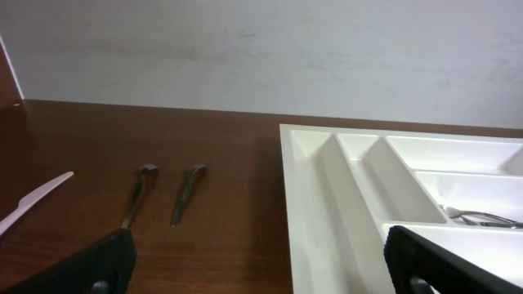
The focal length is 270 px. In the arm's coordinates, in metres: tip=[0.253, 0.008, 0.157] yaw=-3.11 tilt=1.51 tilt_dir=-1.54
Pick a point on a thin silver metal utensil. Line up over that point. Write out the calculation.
Thin silver metal utensil: at (197, 167)
Where the gripper would land: below the picture
Error right in the picture ≈ -0.093 m
Error up in the picture ≈ 0.281 m
Picture right, in the arm's axes = (cos(yaw), sin(yaw)) = (cos(-3.11), sin(-3.11)) = (-1.000, -0.032)
Picture up, in the arm's axes = (-sin(yaw), cos(yaw)) = (0.032, -1.000)
Move = error right * picture right + error up * picture up = -0.093 * (-1.000, -0.032) + 0.281 * (0.032, -1.000) = (0.102, -0.278) m
New position = tip + move = (0.253, 0.008) + (0.102, -0.278) = (0.355, -0.270) m
Length of the move = sqrt(0.102^2 + (-0.278)^2) = 0.296 m
Already lined up (within 0.02 m)? 0.296 >= 0.02, so no
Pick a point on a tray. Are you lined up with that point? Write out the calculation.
Tray: at (373, 179)
Where the gripper would land: below the picture
Error right in the picture ≈ 0.190 m
Error up in the picture ≈ 0.281 m
Picture right, in the arm's axes = (cos(yaw), sin(yaw)) = (cos(-3.11), sin(-3.11)) = (-1.000, -0.032)
Picture up, in the arm's axes = (-sin(yaw), cos(yaw)) = (0.032, -1.000)
Move = error right * picture right + error up * picture up = 0.190 * (-1.000, -0.032) + 0.281 * (0.032, -1.000) = (-0.181, -0.287) m
New position = tip + move = (0.253, 0.008) + (-0.181, -0.287) = (0.072, -0.279) m
Length of the move = sqrt((-0.181)^2 + (-0.287)^2) = 0.339 m
Lined up (within 0.02 m)? 0.339 >= 0.02, so no
